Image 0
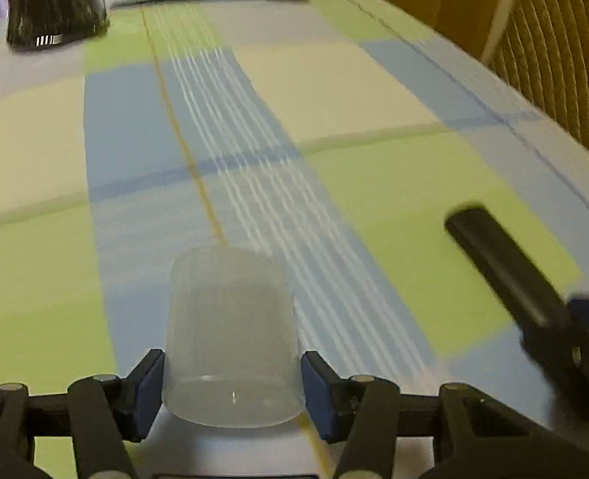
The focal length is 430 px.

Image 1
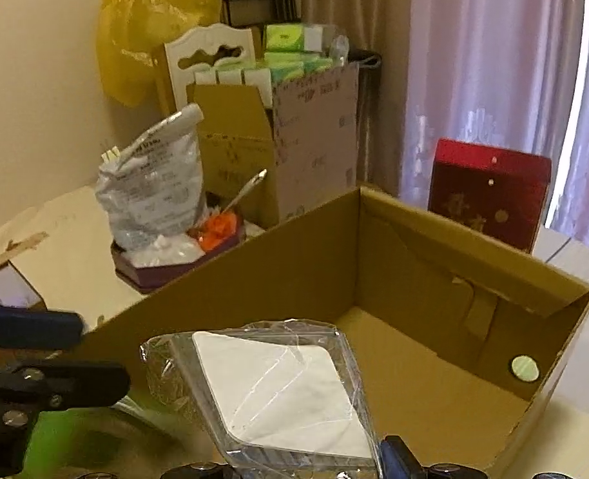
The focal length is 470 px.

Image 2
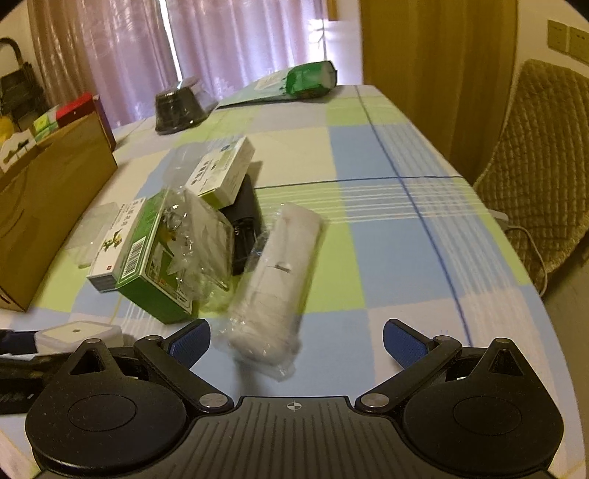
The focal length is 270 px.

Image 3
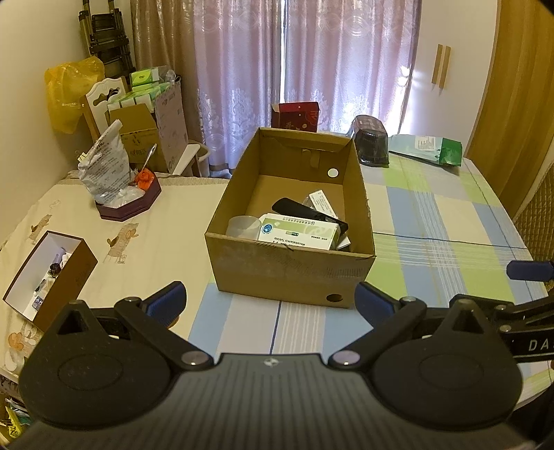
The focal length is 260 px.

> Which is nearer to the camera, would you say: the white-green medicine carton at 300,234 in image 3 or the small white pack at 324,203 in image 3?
The white-green medicine carton.
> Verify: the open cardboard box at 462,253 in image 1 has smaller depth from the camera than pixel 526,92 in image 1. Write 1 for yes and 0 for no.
1
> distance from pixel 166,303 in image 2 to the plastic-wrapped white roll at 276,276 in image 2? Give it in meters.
0.084 metres.
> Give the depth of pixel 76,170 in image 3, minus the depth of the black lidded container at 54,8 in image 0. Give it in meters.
0.827 metres.
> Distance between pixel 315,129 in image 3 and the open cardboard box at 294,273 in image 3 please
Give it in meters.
0.424 metres.
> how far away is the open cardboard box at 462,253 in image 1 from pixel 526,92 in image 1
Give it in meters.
1.195 metres.
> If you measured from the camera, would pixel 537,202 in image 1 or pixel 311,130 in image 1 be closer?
Pixel 537,202 in image 1.
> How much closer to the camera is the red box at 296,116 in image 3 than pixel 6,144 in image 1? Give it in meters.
0.663 metres.
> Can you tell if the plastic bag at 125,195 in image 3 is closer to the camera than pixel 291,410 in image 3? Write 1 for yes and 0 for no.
0
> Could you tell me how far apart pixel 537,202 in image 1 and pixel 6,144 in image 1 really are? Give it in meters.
1.399 metres.
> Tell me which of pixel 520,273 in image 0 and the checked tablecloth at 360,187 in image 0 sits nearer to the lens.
Pixel 520,273 in image 0.
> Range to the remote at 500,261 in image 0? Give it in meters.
0.231 metres.
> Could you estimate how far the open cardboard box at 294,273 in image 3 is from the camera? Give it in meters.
0.326 metres.
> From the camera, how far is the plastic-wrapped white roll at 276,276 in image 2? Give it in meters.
0.196 metres.
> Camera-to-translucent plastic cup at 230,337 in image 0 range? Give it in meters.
0.138 metres.
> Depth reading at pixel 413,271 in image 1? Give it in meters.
0.385 metres.
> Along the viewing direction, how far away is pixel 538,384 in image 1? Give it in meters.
0.333 metres.
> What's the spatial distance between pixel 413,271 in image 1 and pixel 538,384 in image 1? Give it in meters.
0.138 metres.
